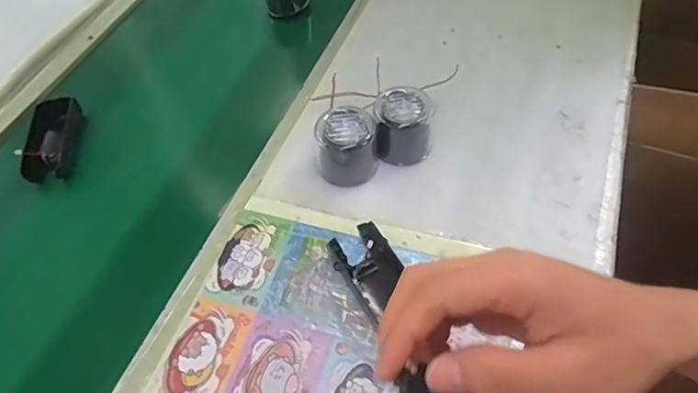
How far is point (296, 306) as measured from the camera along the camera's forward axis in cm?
42.4

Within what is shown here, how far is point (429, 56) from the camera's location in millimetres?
604

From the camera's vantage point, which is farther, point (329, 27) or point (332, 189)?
point (329, 27)

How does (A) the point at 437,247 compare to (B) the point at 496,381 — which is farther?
(A) the point at 437,247

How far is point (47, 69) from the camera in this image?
64.5 cm

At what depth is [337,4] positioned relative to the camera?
3.355 feet

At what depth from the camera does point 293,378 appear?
0.388m

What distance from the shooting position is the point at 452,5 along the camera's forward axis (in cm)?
65.0

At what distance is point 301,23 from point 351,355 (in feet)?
1.601

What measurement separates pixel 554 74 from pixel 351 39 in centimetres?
23.4

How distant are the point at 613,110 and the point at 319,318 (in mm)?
372

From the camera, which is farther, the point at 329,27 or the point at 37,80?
the point at 329,27

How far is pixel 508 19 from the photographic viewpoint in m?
0.620

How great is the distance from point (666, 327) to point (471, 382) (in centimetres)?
8.8

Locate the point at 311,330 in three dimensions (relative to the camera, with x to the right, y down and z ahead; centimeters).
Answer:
(-3.0, 10.7, 41.1)

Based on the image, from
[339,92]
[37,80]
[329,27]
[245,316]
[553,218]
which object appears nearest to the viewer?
[245,316]

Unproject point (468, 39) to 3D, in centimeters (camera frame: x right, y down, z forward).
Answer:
(14.1, -18.5, 60.2)

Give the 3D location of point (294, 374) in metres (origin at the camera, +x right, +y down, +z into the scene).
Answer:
(-0.042, 0.136, 0.390)

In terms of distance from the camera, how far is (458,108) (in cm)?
54.1

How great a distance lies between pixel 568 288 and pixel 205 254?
0.338 metres

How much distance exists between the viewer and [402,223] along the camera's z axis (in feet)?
1.527

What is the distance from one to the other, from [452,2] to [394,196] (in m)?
0.315

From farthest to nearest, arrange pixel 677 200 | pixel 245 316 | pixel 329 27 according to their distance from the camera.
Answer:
pixel 329 27, pixel 677 200, pixel 245 316
